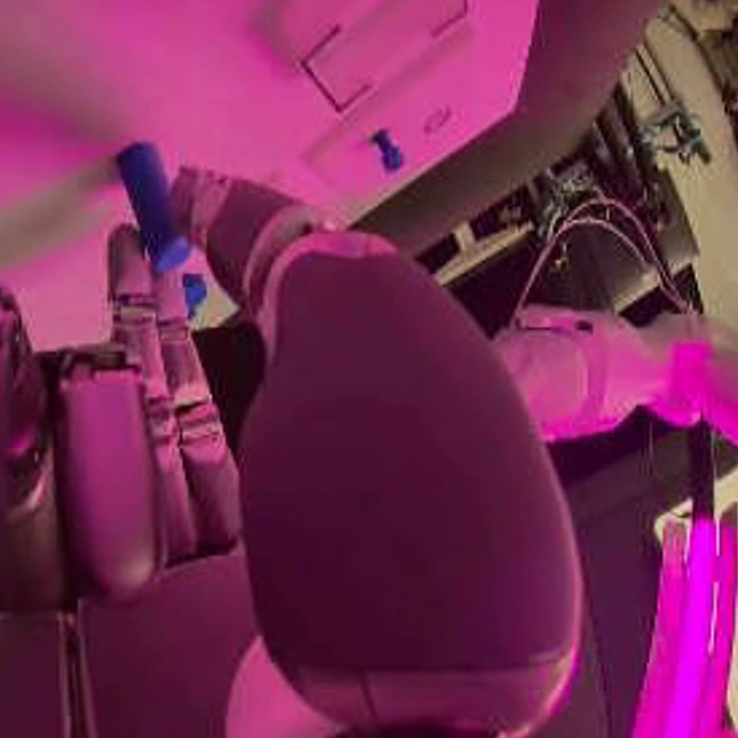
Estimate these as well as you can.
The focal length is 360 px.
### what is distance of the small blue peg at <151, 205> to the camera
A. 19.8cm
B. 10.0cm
B. 10.0cm

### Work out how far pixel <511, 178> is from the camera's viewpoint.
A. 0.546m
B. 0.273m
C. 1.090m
A. 0.546m

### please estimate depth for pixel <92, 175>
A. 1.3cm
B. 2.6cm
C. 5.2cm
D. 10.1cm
D. 10.1cm

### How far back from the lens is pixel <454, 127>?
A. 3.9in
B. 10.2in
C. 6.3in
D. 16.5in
B. 10.2in

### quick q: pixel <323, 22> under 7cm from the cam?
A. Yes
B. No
B. No

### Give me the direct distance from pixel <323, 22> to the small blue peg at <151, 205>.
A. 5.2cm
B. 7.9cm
B. 7.9cm

